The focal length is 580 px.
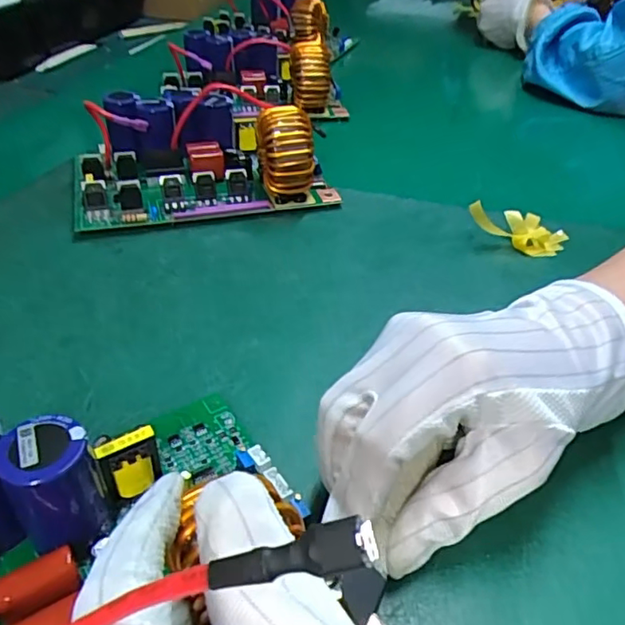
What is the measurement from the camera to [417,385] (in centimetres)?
20.3

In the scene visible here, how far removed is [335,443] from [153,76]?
2.075 ft

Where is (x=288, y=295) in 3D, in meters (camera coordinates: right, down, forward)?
(-0.015, -0.011, 0.361)

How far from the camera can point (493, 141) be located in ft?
2.69

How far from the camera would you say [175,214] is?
0.42 metres

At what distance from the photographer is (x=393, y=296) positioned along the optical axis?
0.37 m

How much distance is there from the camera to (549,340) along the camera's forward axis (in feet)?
0.74

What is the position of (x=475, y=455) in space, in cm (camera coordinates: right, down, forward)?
(5.9, 5.2, 21.1)

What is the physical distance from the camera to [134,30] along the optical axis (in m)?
0.81

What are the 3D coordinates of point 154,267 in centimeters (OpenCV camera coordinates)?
(-10.3, -2.9, 37.8)

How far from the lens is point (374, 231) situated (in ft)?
1.38

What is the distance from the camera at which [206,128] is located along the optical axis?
0.47 m

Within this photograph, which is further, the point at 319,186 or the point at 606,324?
the point at 319,186

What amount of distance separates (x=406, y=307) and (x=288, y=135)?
5.95 inches

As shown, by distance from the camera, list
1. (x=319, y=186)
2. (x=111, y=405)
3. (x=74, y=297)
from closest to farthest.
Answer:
(x=111, y=405)
(x=74, y=297)
(x=319, y=186)

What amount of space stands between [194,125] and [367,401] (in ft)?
1.07

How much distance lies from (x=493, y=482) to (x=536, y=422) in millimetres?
27

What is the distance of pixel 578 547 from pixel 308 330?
0.565ft

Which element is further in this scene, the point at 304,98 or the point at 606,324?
the point at 304,98

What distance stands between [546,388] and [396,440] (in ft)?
0.20

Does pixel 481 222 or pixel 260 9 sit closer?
pixel 481 222

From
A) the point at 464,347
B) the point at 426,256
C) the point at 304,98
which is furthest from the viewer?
the point at 304,98

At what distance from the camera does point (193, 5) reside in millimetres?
887
